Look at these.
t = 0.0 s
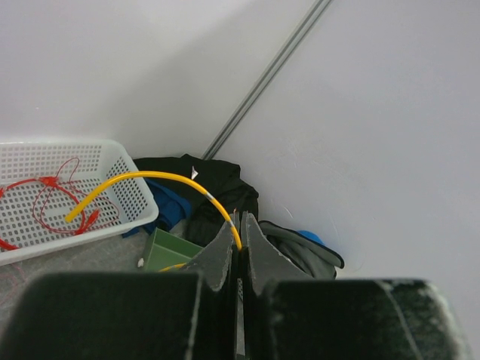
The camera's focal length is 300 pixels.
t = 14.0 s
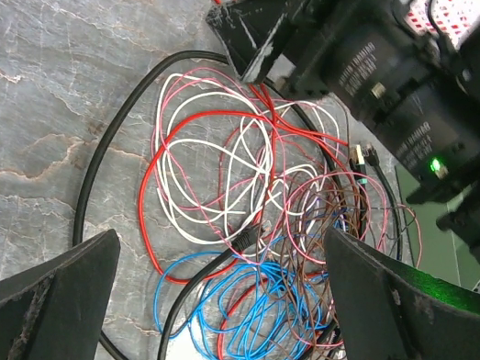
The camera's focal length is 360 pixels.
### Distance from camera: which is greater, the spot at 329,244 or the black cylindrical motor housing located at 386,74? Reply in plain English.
Of the spot at 329,244 and the black cylindrical motor housing located at 386,74, the one sitting further away is the black cylindrical motor housing located at 386,74.

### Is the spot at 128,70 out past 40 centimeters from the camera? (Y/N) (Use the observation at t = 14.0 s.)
N.

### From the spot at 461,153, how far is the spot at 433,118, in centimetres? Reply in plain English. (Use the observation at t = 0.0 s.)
The Euclidean distance from the spot at 461,153 to the spot at 433,118 measures 9.9 centimeters.

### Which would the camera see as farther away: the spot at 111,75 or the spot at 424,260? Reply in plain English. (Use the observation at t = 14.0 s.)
Seen from the camera, of the spot at 111,75 and the spot at 424,260 the further one is the spot at 424,260.

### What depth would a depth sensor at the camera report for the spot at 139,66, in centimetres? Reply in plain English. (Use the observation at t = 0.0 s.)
The distance from the camera to the spot at 139,66 is 65.4 centimeters.

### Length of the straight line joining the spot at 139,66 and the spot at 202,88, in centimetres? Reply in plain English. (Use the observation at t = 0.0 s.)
The actual distance between the spot at 139,66 and the spot at 202,88 is close to 21.4 centimeters.

